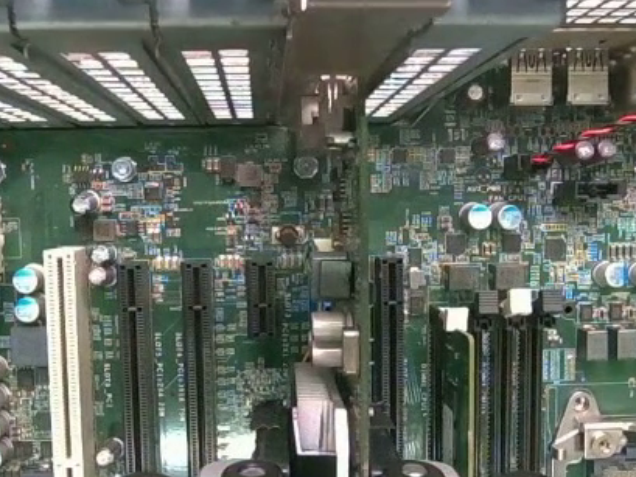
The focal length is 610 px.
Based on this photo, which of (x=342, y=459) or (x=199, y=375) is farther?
(x=199, y=375)

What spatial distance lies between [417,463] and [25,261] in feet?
0.463

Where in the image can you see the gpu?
(322, 393)

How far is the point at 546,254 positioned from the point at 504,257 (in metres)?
0.014

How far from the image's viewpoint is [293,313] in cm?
20.1

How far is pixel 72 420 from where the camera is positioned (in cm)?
18.6

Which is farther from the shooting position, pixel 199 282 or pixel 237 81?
pixel 199 282

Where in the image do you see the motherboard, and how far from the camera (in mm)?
(201, 207), 197 mm

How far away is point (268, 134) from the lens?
7.80 inches

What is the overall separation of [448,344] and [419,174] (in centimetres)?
5.5

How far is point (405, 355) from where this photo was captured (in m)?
0.205

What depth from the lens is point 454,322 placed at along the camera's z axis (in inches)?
7.31

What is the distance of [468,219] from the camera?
19.7cm

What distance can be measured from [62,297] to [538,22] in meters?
0.152

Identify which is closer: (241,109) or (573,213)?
(241,109)

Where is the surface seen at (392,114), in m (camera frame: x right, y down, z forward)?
(0.022, -0.036, 0.181)

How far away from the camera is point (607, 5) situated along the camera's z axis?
0.153m

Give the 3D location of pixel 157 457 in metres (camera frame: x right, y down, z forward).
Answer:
(-0.053, 0.072, 0.198)

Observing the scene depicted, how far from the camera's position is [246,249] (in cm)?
19.9
